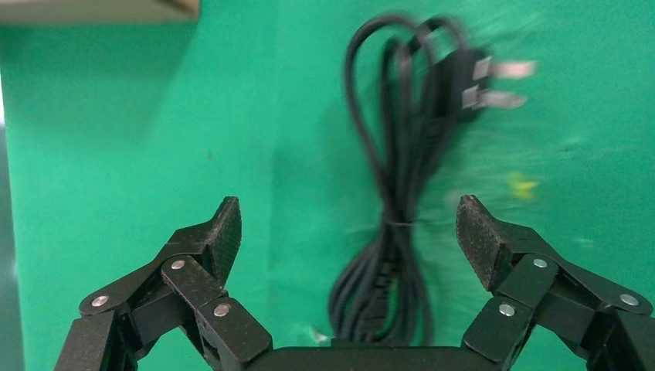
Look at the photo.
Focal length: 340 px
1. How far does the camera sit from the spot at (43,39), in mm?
It's roughly 256 mm from the lens.
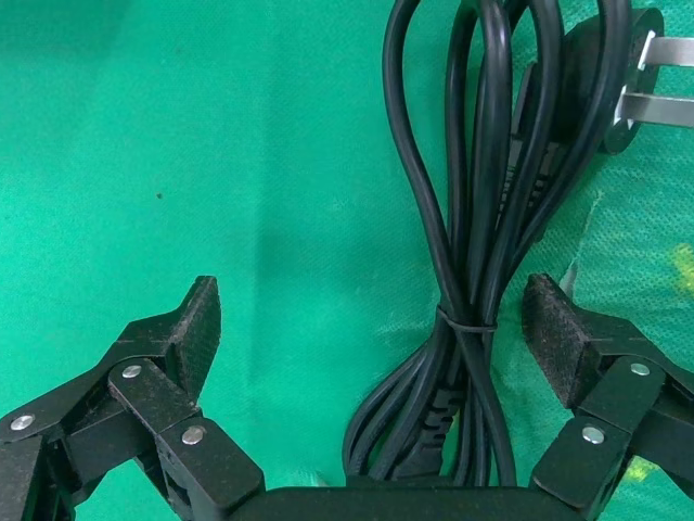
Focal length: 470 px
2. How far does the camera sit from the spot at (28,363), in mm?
It's roughly 262 mm from the lens.
